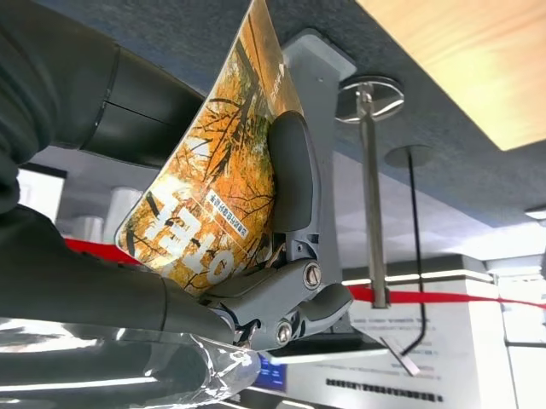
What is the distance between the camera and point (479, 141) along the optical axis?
1958 mm

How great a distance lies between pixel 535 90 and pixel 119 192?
2709 millimetres

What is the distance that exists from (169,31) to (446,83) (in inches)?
46.02

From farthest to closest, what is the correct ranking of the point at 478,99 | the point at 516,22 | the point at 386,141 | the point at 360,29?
the point at 386,141
the point at 360,29
the point at 478,99
the point at 516,22

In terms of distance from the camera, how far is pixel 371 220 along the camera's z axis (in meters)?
1.459

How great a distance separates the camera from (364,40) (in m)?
1.327

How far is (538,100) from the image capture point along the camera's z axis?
0.376 m

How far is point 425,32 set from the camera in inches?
11.66

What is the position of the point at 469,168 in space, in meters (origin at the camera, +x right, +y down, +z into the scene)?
(1.180, -0.217, 2.261)

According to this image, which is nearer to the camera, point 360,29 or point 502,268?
point 360,29

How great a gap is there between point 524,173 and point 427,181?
553 mm

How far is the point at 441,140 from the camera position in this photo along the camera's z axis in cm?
196.1

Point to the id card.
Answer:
[212,171]

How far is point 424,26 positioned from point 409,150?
6.259ft

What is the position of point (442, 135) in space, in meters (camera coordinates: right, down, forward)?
(0.865, -0.350, 1.925)

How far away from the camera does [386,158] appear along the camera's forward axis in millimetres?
2195

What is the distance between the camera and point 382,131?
6.276ft

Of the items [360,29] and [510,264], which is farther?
[510,264]
